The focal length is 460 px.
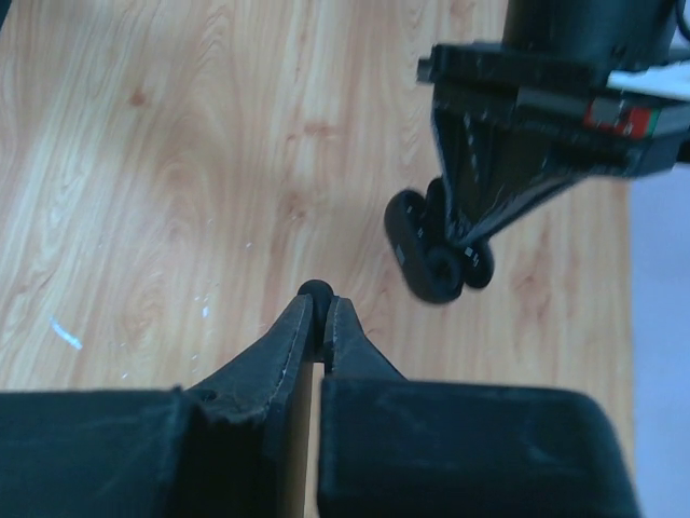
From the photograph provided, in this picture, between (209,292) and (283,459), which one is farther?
(209,292)

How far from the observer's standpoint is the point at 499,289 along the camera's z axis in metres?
0.505

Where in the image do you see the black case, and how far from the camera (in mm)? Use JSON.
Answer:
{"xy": [426, 251], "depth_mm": 248}

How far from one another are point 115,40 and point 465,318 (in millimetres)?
427

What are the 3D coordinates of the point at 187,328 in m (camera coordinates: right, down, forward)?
(-0.133, 0.058, 0.384)

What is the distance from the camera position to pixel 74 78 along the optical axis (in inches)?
15.35

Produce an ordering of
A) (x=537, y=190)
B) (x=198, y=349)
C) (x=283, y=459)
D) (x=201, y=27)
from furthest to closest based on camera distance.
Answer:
(x=201, y=27) → (x=198, y=349) → (x=537, y=190) → (x=283, y=459)

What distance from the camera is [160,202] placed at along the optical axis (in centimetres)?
39.6

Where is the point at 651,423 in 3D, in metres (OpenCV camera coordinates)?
(0.340, 0.183, 0.518)

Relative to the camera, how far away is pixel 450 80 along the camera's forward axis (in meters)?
0.196

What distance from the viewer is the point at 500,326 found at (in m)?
0.496

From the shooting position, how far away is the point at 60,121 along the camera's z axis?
1.245 feet

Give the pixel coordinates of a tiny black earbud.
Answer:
(316, 289)

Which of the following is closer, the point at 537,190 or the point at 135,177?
the point at 537,190

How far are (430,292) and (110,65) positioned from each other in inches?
13.95

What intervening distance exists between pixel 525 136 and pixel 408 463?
0.594ft

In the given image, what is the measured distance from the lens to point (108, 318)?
1.196ft

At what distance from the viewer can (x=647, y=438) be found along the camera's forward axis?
519 millimetres

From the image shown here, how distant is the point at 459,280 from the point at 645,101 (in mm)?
128
